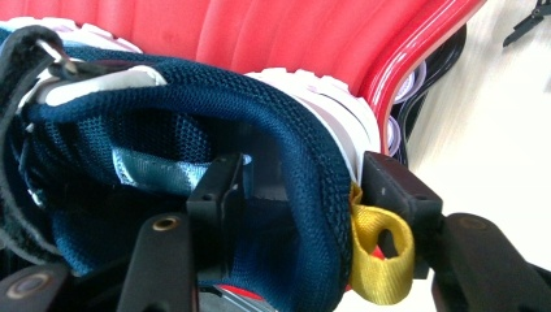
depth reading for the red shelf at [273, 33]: 15 centimeters
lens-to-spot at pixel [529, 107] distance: 36 centimeters
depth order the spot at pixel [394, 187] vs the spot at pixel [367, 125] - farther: The spot at pixel [367, 125]
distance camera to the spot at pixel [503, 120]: 38 centimeters
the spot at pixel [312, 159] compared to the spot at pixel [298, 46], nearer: The spot at pixel [312, 159]
